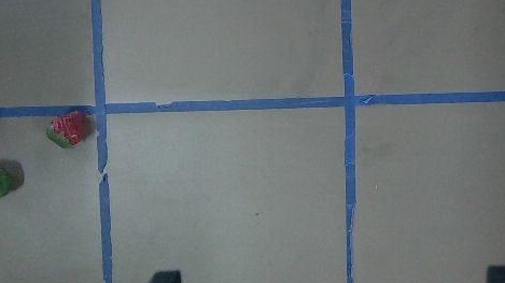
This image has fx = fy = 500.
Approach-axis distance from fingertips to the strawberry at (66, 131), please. ~0.300 metres.
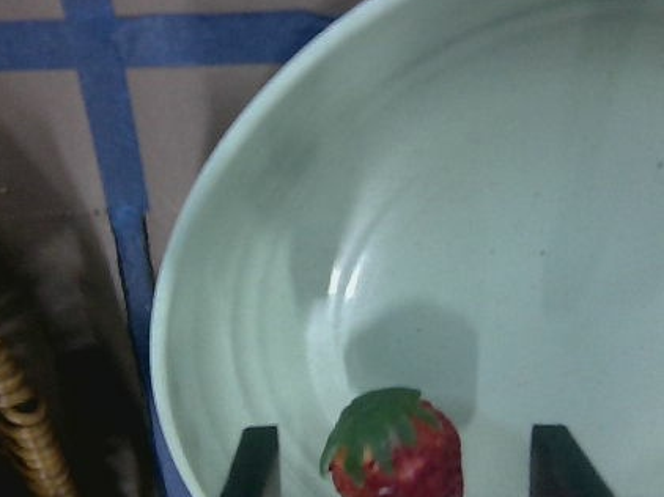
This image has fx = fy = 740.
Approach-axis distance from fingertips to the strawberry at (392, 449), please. ~0.010 metres.
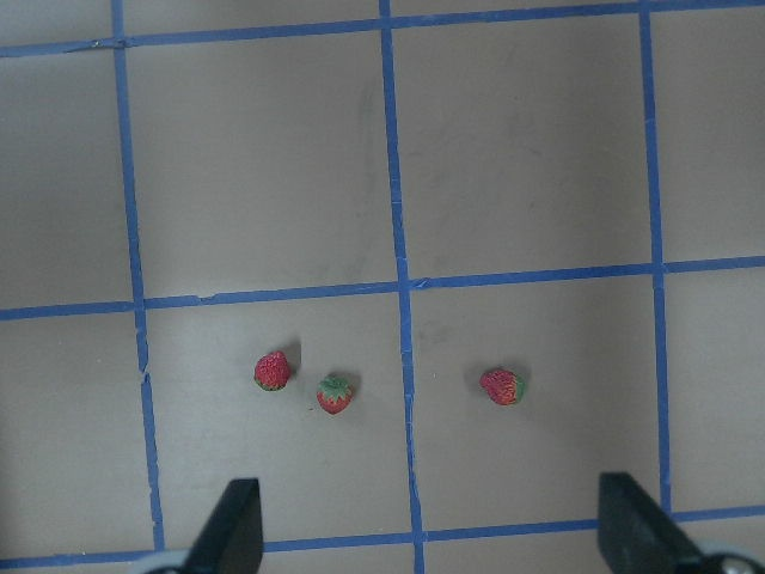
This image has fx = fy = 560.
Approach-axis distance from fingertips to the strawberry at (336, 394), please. ~0.322 metres.
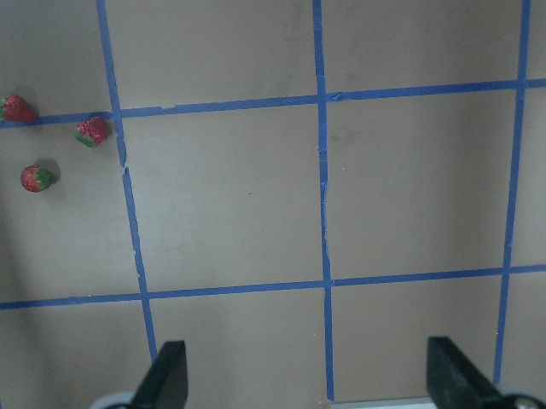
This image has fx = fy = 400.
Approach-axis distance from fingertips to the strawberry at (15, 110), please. ~0.295 metres.
